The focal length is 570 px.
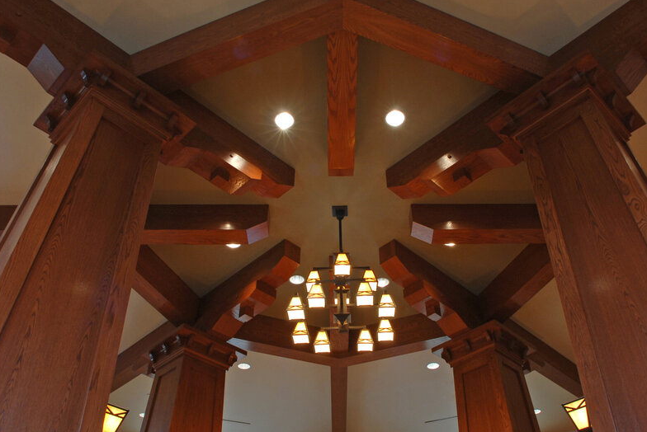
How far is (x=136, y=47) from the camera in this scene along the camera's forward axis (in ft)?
14.0

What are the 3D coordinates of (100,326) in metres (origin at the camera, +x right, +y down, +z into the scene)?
(-1.18, 0.58, 3.11)

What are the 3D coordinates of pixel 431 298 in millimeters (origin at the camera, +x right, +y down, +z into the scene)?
(1196, 905, 6355)

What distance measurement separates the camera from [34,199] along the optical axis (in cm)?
333

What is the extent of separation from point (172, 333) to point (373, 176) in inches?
115

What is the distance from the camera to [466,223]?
5.50 meters

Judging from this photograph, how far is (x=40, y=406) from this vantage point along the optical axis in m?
2.69

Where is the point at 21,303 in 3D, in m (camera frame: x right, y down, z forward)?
(-1.46, 0.42, 2.86)

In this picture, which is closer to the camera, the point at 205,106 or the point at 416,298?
the point at 205,106

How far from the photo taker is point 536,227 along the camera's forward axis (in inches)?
212

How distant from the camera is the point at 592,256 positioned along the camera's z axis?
3208mm

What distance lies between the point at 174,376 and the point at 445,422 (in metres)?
5.03

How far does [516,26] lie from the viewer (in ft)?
13.6

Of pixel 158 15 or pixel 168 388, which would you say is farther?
pixel 168 388

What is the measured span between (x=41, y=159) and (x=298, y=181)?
7.53 feet

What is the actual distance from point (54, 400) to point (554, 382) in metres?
6.97

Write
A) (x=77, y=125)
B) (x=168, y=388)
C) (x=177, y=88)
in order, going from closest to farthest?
(x=77, y=125), (x=177, y=88), (x=168, y=388)

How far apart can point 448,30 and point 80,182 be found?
8.72 feet

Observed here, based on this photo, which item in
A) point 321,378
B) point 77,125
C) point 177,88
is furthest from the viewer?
point 321,378

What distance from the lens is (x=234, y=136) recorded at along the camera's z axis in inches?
199

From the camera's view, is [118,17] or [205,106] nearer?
[118,17]

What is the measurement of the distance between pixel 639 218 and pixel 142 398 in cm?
777

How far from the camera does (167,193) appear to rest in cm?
562
